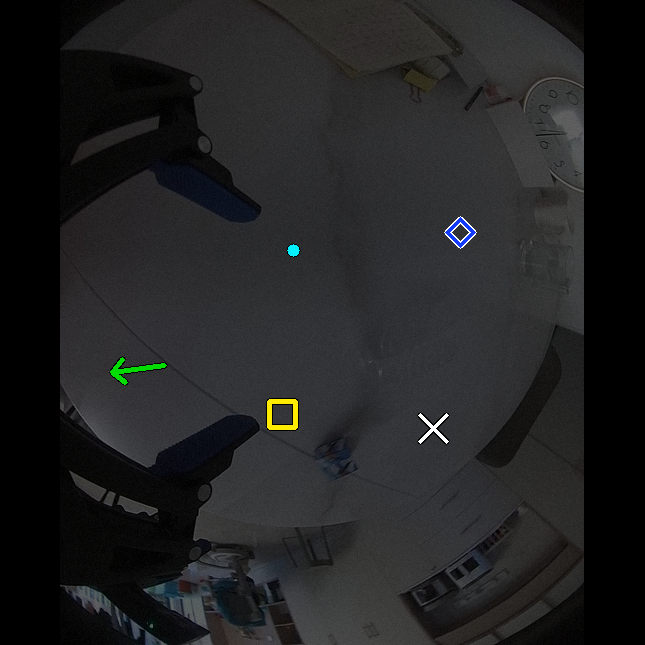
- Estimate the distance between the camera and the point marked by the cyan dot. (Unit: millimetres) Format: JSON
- {"estimate_mm": 238}
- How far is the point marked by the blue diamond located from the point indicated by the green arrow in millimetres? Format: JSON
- {"estimate_mm": 483}
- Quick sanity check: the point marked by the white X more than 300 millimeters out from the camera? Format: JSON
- {"estimate": true}
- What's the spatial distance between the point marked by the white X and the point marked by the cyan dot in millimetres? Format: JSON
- {"estimate_mm": 401}
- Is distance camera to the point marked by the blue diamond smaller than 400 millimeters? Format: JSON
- {"estimate": true}
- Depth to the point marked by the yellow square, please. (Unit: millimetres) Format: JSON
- {"estimate_mm": 286}
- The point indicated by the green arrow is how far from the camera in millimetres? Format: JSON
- {"estimate_mm": 205}
